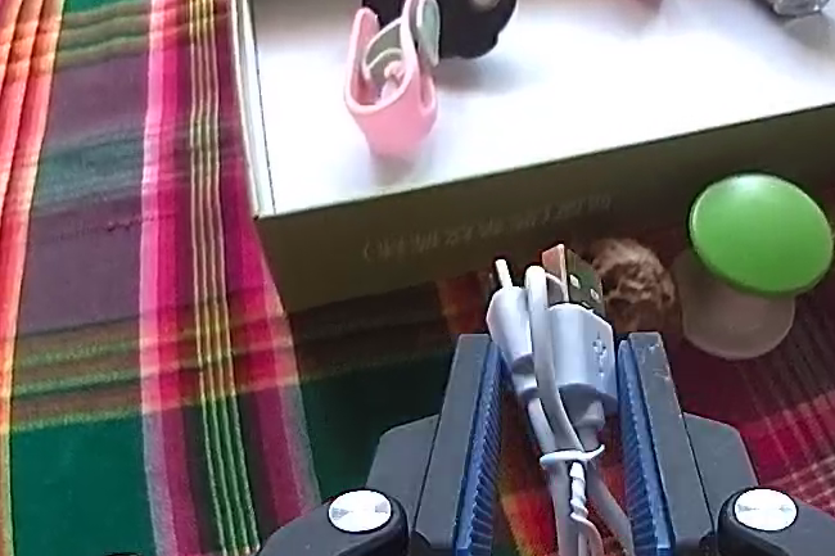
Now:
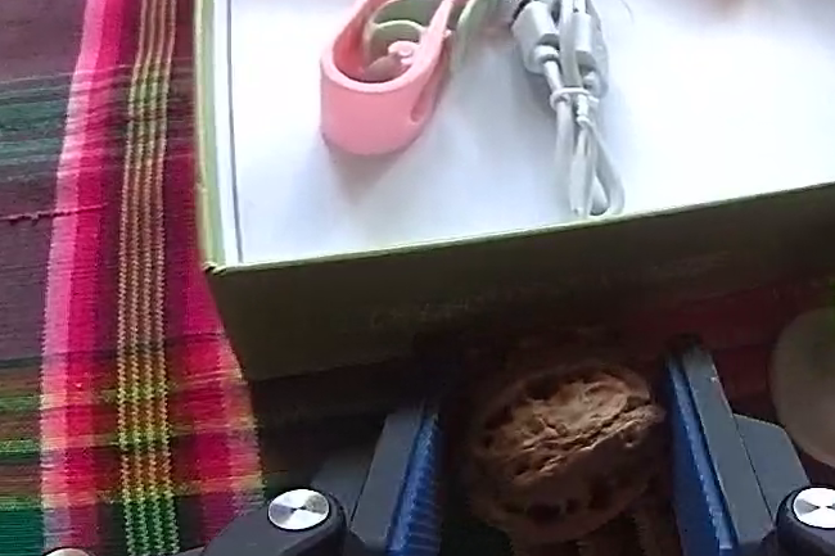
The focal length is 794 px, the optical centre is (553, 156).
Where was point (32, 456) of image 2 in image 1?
[134, 380]
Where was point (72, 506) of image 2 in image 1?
[164, 410]
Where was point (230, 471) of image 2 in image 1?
[277, 374]
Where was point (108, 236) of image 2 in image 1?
[182, 230]
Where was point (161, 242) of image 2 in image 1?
[221, 230]
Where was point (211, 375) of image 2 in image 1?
[261, 312]
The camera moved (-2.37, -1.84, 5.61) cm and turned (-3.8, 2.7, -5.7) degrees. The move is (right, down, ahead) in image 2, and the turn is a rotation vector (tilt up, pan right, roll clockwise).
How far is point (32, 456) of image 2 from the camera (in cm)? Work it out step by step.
Match in image 1: (134, 380)
Lens distortion: too large to triangulate
Estimated depth ≈ 10.4 cm
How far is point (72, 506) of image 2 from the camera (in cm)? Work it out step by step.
Match in image 1: (164, 410)
Lens distortion: too large to triangulate
Estimated depth ≈ 10.1 cm
